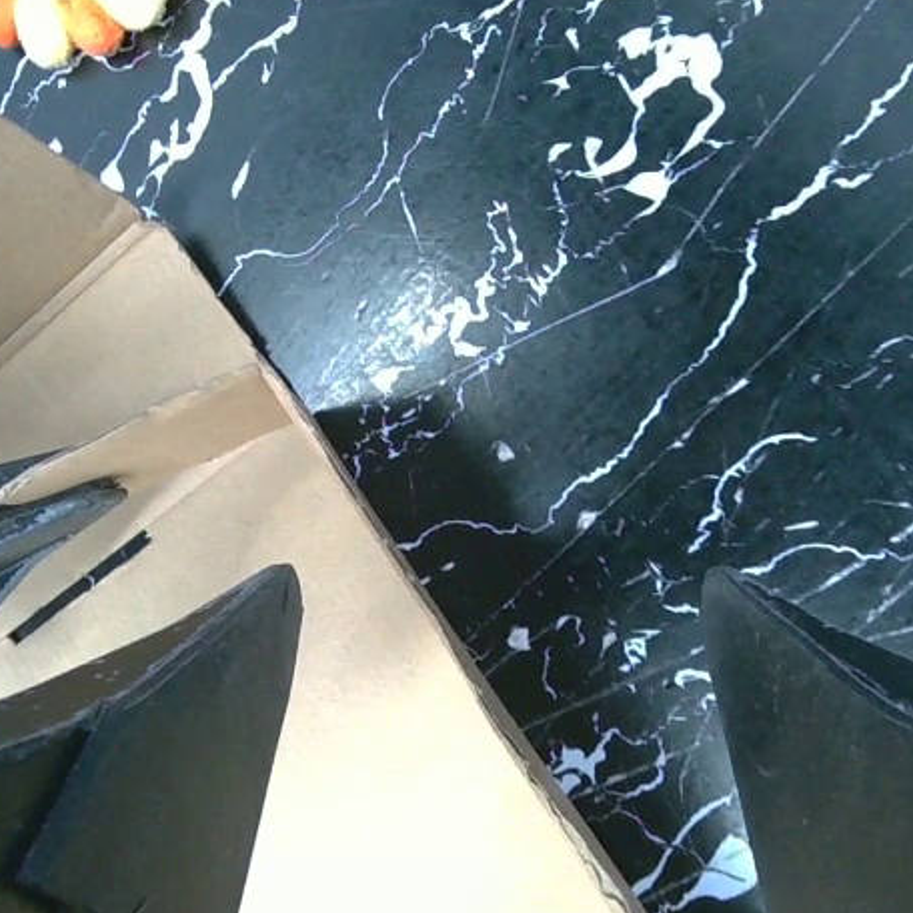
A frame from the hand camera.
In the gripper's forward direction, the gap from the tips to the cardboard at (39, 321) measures 9 cm.
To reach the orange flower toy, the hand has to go left.
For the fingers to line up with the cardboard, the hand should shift 13 cm to the left.
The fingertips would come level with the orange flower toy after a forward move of 14 cm.
